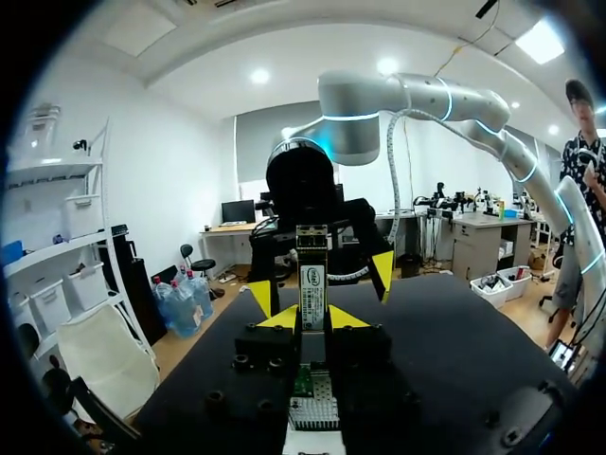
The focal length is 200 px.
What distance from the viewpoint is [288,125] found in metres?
2.76

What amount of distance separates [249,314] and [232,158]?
10.292 ft

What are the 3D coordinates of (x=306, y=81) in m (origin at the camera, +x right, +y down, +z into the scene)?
(-0.078, -1.934, 2.026)

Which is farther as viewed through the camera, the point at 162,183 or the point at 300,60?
the point at 162,183

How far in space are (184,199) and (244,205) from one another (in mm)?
1024

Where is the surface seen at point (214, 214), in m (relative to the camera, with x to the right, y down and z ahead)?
(-1.527, -0.267, 2.842)

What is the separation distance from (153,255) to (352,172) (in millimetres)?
2757

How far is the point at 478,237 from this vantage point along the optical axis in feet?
4.34

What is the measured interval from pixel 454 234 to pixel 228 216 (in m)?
3.17

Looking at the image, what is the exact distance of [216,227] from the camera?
2.68 meters

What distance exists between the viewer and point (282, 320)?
0.353ft

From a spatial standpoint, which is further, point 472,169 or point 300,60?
point 472,169

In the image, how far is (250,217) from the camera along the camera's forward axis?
3014mm

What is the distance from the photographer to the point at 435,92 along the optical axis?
0.24 metres

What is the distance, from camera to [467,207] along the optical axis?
1648 mm

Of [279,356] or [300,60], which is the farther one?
[300,60]

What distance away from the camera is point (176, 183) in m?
2.02

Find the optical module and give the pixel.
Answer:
[311,275]
